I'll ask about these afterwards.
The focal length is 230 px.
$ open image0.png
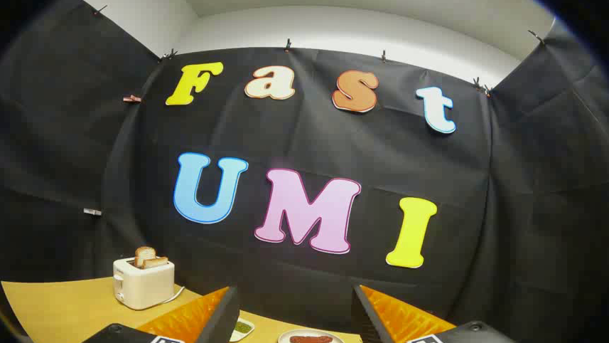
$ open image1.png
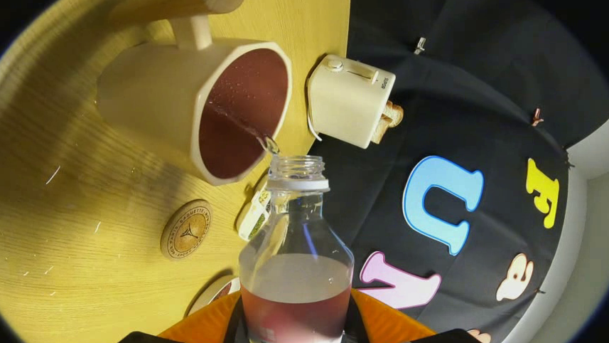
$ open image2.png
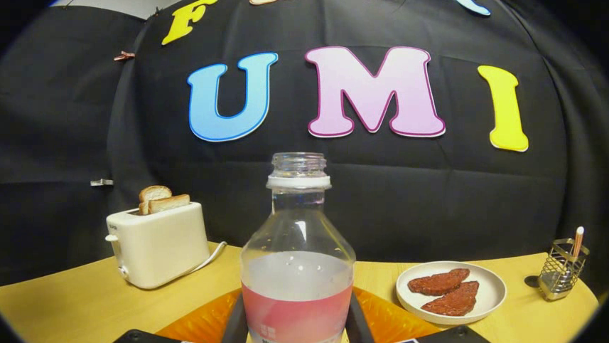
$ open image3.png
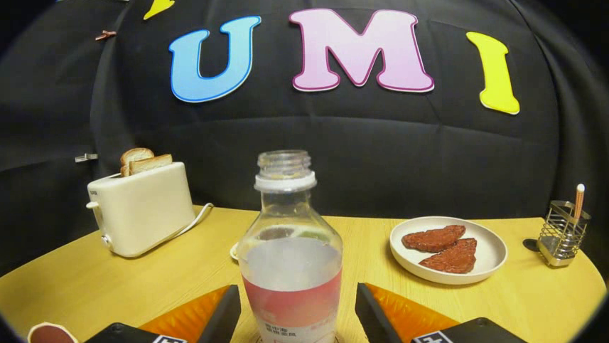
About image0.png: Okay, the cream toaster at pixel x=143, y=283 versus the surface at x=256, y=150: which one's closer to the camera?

cream toaster at pixel x=143, y=283

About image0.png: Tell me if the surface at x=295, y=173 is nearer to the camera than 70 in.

Yes.

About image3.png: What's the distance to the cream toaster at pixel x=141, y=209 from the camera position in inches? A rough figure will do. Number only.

13

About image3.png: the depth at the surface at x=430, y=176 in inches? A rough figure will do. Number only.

20

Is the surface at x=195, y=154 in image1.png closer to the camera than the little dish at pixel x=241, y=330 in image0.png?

Yes.

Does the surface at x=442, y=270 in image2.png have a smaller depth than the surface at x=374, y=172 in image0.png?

Yes.

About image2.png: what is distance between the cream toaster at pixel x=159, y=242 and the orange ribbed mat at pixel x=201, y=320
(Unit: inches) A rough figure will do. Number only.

14

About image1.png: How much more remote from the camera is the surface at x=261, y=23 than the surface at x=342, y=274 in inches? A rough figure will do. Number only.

5

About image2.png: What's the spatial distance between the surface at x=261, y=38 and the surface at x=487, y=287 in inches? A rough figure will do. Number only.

36

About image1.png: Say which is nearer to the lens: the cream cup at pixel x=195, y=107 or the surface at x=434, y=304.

cream cup at pixel x=195, y=107

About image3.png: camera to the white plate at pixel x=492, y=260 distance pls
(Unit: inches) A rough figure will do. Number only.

10

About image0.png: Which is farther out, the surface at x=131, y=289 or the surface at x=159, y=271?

surface at x=159, y=271

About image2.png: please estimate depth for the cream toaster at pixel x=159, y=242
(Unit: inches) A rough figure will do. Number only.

14

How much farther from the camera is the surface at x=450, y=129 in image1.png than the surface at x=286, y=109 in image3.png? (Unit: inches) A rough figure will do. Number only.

8

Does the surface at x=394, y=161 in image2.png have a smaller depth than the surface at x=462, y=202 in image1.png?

Yes.

